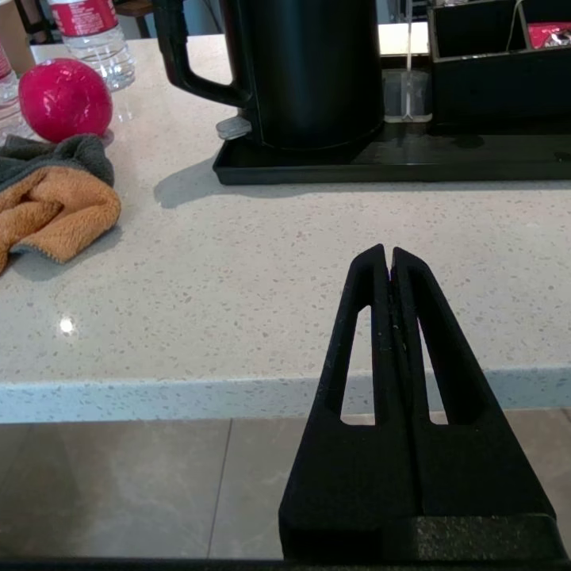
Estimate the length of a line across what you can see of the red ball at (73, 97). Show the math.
Physical size ≈ 7.5 cm
Edge pixels: (20, 105), (108, 93)
Size in pixels = √((108 − 20)² + (105 − 93)²) = 89 px
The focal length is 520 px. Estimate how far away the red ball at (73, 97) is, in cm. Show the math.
Depth = focal length × physical size ÷ size in pixels = 520 × 7.5 ÷ 89 = 43.8 cm
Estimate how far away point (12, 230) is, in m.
0.372
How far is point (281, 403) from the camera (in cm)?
30.6
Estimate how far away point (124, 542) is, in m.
1.102
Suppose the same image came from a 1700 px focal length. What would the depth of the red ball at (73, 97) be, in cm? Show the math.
Depth = focal length × physical size ÷ size in pixels = 1700 × 7.5 ÷ 89 = 143.3 cm
